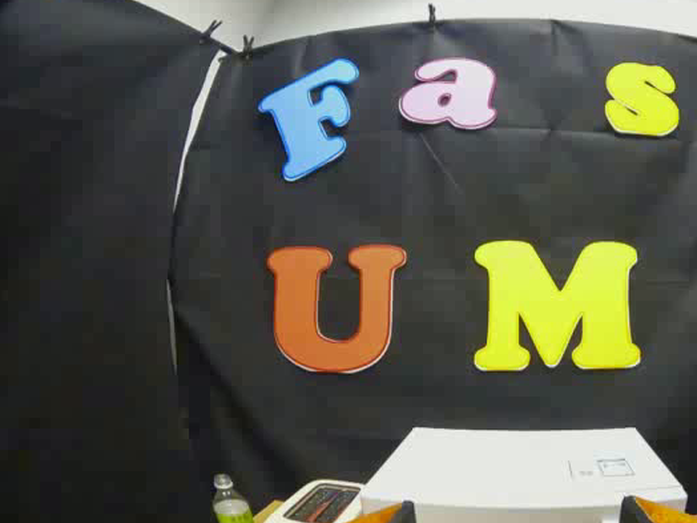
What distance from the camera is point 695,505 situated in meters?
0.516

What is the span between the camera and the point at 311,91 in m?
0.988

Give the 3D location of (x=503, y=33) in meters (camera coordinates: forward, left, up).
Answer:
(0.880, -0.307, 0.659)

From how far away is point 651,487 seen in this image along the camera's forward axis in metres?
0.309

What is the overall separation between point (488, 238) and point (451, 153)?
228mm

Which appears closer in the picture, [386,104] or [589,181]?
[589,181]

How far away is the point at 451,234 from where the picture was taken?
829 mm

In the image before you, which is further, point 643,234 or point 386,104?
point 386,104

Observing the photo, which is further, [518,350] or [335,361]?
[335,361]

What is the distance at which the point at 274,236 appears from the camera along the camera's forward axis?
0.925 m

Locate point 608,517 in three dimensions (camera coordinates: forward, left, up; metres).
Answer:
(0.311, -0.251, -0.313)

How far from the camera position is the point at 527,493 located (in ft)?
1.208

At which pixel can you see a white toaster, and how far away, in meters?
[315,509], 0.516 meters

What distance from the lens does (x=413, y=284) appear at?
82.9 cm

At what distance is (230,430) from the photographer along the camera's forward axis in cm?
87.7

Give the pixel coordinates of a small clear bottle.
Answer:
(238, 519)

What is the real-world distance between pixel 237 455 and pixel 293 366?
28.9 cm

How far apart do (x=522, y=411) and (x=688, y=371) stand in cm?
35.7

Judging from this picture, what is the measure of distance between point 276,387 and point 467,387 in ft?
1.309
